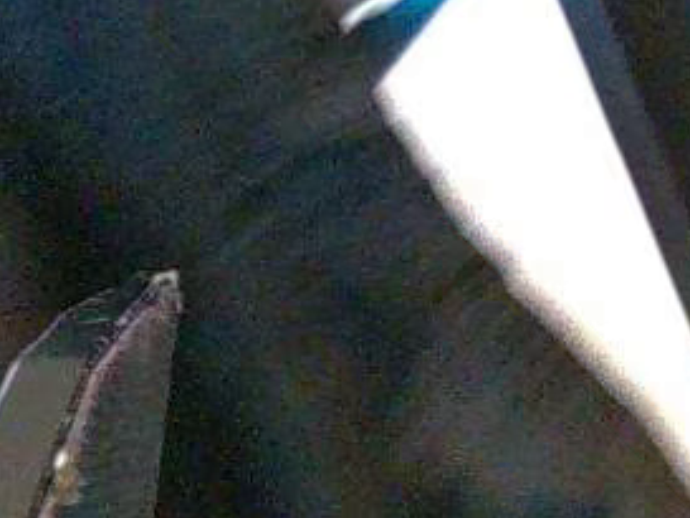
What's the distance from my viewpoint to pixel [597, 61]?
[1] 78.3 cm
[2] 19.3 cm
[3] 30.8 cm
[4] 49.1 cm
=> 1
Okay, pixel [54, 329] versus pixel [16, 499]: which one's closer to the camera?
[1] pixel [54, 329]
[2] pixel [16, 499]
=> 2
need distance pixel [610, 24] to pixel [16, 499]
[1] 78.4 cm
[2] 43.8 cm
=> 1
How far off is pixel [97, 408] from whoever took this picture?
[1] 8.7 cm
[2] 4.6 cm
=> 1
Give me the range from the camera to pixel [610, 24].
[1] 132.2 cm
[2] 79.6 cm
[3] 219.3 cm
[4] 363.9 cm
=> 2
